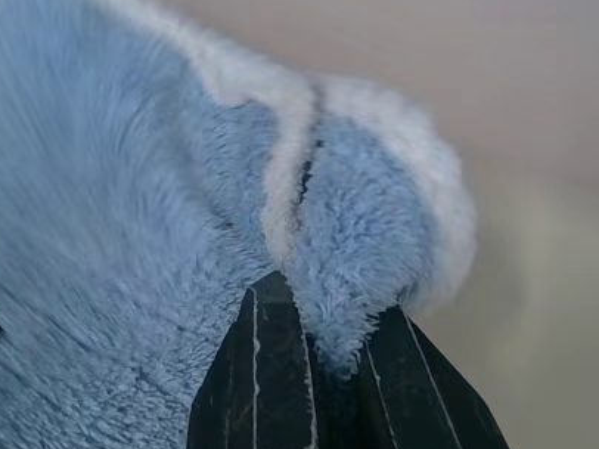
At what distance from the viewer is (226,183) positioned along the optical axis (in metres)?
0.100

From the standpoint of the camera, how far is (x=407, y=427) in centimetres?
6.3

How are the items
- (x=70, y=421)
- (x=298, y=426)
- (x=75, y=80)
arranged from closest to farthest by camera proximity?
(x=298, y=426) → (x=70, y=421) → (x=75, y=80)

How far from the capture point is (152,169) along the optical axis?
10.5 cm

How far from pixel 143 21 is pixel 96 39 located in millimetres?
10

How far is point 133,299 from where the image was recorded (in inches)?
3.73

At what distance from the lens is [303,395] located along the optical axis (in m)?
0.064

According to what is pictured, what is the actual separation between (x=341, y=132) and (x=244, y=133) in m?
0.019

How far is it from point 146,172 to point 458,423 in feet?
0.223

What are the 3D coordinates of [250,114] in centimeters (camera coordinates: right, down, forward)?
(-0.9, -2.0, 10.5)

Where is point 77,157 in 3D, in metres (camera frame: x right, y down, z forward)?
(-0.041, -0.012, 0.106)

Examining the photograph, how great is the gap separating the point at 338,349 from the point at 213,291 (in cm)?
2.9

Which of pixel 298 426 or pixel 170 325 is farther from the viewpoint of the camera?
pixel 170 325

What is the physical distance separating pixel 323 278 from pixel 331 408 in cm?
1.7

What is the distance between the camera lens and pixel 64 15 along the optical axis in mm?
116

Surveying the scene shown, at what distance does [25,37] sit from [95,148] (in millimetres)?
30

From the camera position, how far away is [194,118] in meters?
0.108

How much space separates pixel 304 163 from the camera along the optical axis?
3.64 inches

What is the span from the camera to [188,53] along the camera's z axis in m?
0.114

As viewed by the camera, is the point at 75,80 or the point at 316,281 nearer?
the point at 316,281

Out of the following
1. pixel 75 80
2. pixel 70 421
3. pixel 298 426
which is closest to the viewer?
pixel 298 426

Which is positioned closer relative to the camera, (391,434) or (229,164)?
(391,434)

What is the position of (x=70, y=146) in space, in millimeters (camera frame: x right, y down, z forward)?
(-43, -14, 107)
